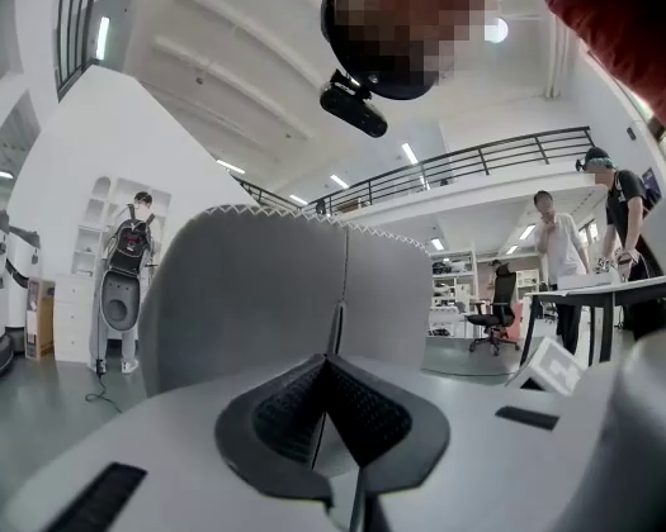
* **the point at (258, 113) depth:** 451.4 centimeters.
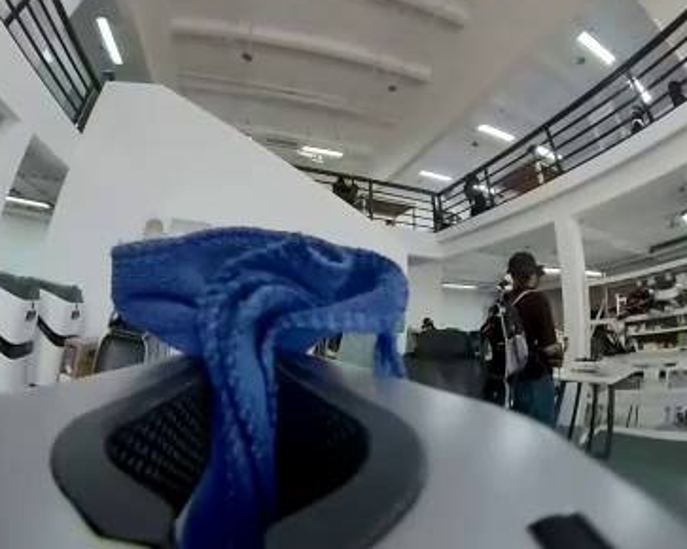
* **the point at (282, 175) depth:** 293.5 centimeters.
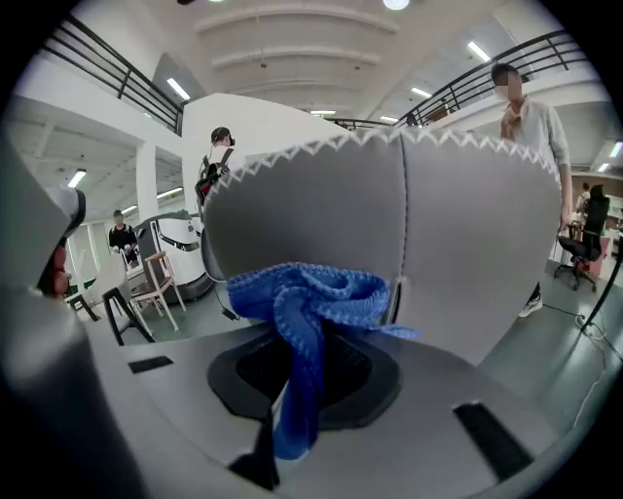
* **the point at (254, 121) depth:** 211.4 centimeters.
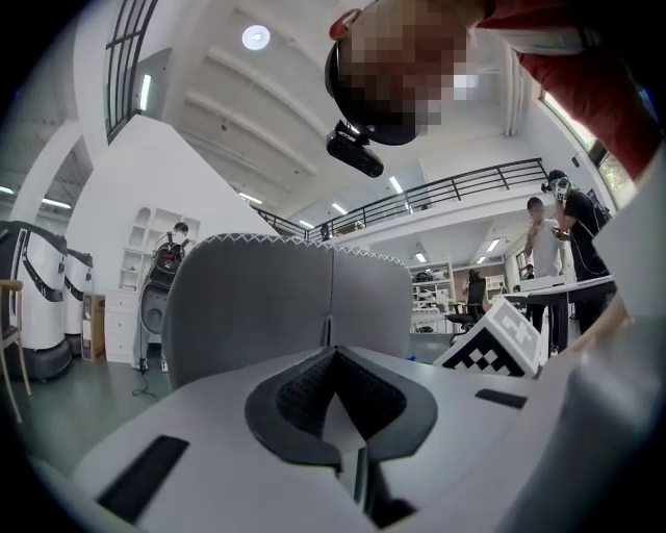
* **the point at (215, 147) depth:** 404.2 centimeters.
